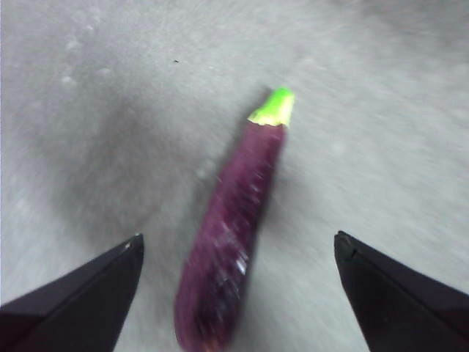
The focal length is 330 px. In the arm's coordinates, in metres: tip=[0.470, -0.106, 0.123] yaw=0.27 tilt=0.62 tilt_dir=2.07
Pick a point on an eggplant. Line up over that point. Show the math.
Eggplant: pixel (234, 228)
Going straight down, the gripper lands at: (265, 250)
Gap right in the picture ≈ -0.015 m
Gap up in the picture ≈ 0.013 m
Picture right, in the arm's axes = (cos(yaw), sin(yaw)) = (cos(0.27), sin(0.27)) = (0.964, 0.267)
Picture up, in the arm's axes = (-sin(yaw), cos(yaw)) = (-0.267, 0.964)
Move = gap right × picture right + gap up × picture up = -0.015 × (0.964, 0.267) + 0.013 × (-0.267, 0.964) = (-0.018, 0.009) m
New position = tip + move = (0.470, -0.106) + (-0.018, 0.009) = (0.452, -0.097) m
Length of the move = √((-0.018)² + 0.009²) = 0.02012 m
Lined up before moving (within 0.02 m)? 0.02012 ≥ 0.02, so no
